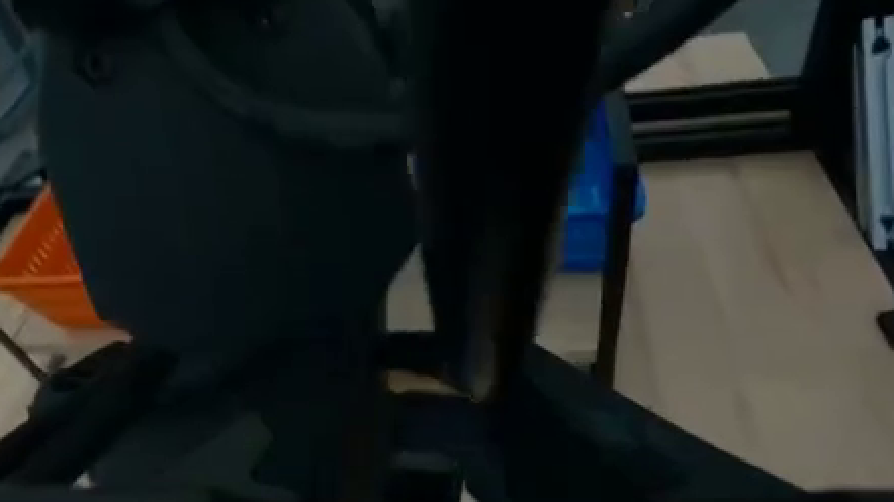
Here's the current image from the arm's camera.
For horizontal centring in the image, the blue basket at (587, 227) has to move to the left.
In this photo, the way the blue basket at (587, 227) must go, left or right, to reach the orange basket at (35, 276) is left.
